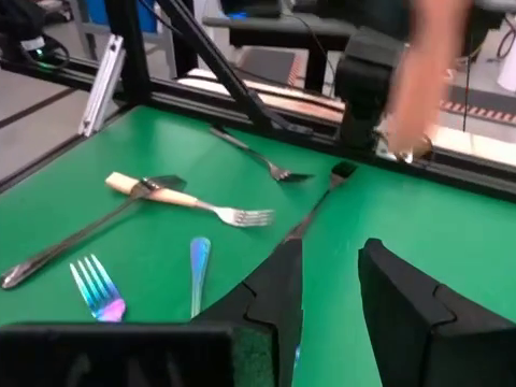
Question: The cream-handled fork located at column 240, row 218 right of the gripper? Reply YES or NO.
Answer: NO

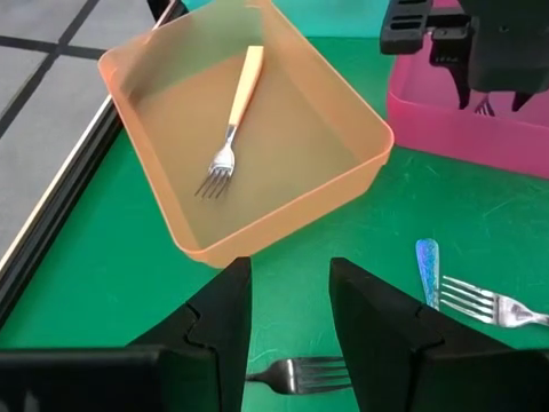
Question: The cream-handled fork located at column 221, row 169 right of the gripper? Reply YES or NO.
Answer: NO

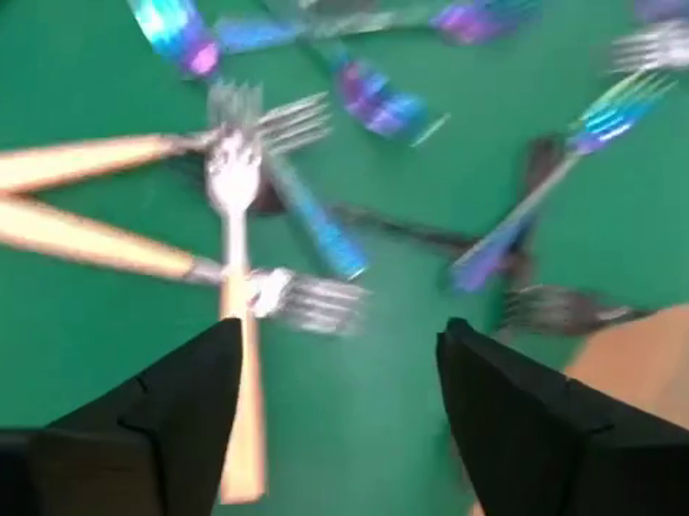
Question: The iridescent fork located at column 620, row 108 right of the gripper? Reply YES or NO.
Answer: YES

